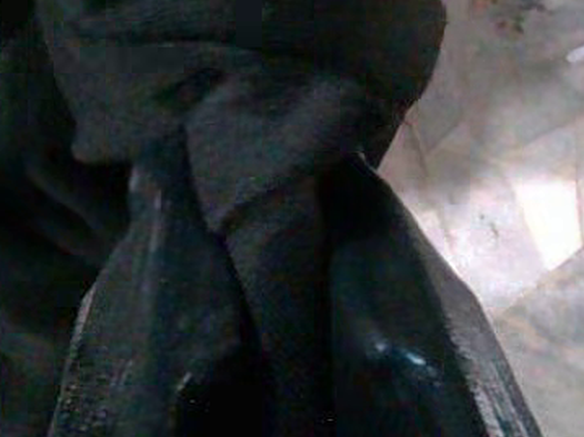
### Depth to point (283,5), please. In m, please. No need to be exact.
About 0.07 m.

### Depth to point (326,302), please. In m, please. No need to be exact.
About 0.07 m.

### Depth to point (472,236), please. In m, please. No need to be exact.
About 0.93 m.

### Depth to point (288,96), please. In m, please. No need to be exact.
About 0.07 m.

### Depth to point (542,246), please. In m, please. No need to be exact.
About 0.95 m.

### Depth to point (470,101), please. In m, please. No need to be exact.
About 0.99 m.

